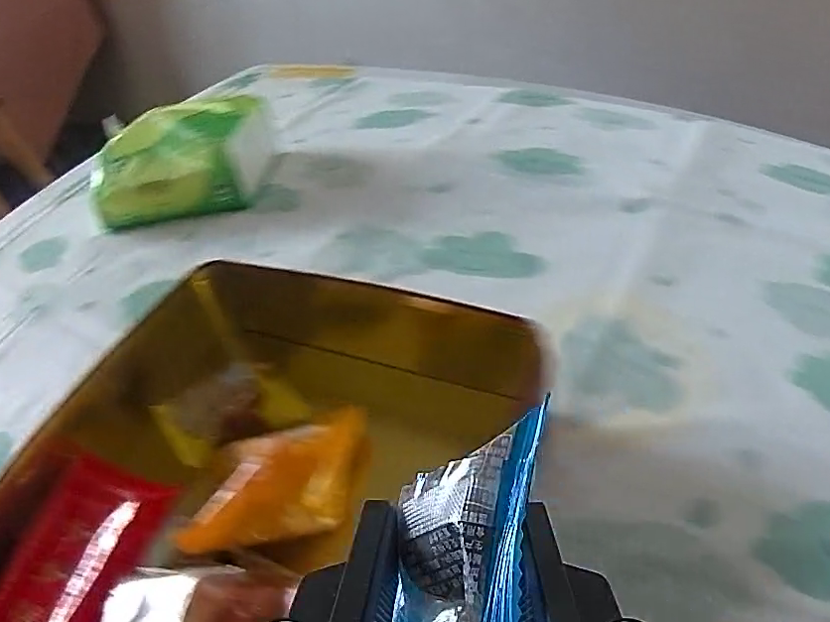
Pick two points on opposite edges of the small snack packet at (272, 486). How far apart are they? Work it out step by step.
Physical size ≈ 3.8 cm
Endpoints: (256, 437), (289, 538)
Size in pixels = √((289 − 256)² + (538 − 437)²) = 106 px
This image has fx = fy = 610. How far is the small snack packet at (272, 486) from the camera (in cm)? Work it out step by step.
Depth = focal length × physical size / size in pixels = 610 × 3.8 / 106 = 21.9 cm
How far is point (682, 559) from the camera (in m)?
0.20
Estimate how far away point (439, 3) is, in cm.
116.4
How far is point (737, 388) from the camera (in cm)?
25.4
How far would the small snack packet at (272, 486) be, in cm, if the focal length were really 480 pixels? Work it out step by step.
Depth = focal length × physical size / size in pixels = 480 × 3.8 / 106 = 17.2 cm
